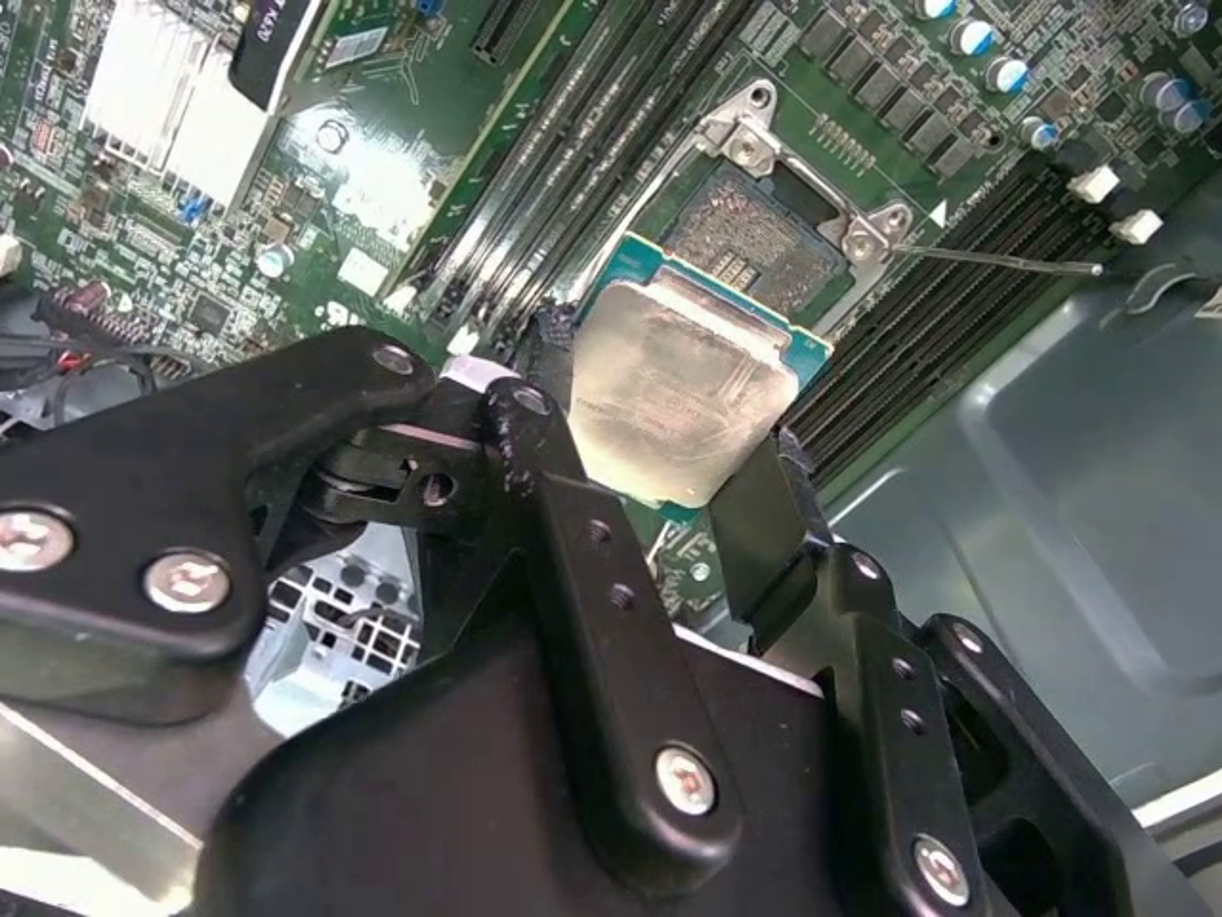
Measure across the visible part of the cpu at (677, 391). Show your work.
Real span ≈ 4.2 cm
Endpoints: (574, 333), (761, 438)
Span in pixels = √((761 − 574)² + (438 − 333)²) = 214 px
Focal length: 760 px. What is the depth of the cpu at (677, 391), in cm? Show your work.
Depth = focal length × real span ÷ span in pixels = 760 × 4.2 ÷ 214 = 14.9 cm
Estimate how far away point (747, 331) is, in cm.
14.0
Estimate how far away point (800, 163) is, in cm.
21.8
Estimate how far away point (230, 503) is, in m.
0.070
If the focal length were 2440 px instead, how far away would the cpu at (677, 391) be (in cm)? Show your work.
Depth = focal length × real span ÷ span in pixels = 2440 × 4.2 ÷ 214 = 47.9 cm
